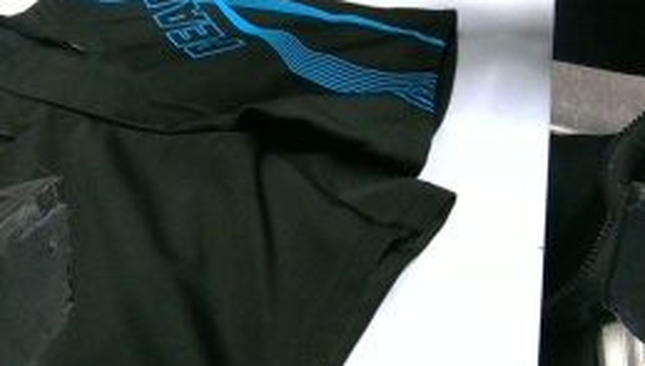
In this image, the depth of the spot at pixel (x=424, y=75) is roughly 0.37 meters.
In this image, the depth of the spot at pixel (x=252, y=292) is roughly 0.23 meters.
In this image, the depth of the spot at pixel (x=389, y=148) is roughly 0.29 meters.
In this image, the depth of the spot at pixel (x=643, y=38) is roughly 1.39 meters.
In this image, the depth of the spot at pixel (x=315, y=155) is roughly 0.30 meters.
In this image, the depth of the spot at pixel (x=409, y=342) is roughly 0.23 meters.
